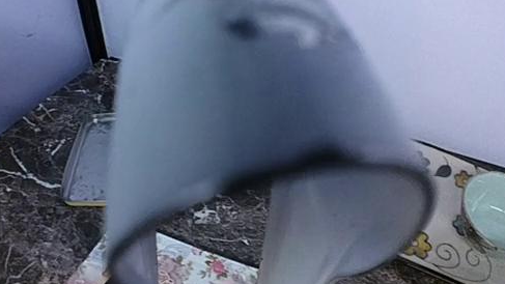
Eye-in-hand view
Should a hand pushing the cup at pixel (502, 214) toward the gripper rest on its right side, camera's view?

Yes.

If a tag for the gripper must sit beside it facing the cup at pixel (502, 214), should it go on the gripper's left or right side?

Right.

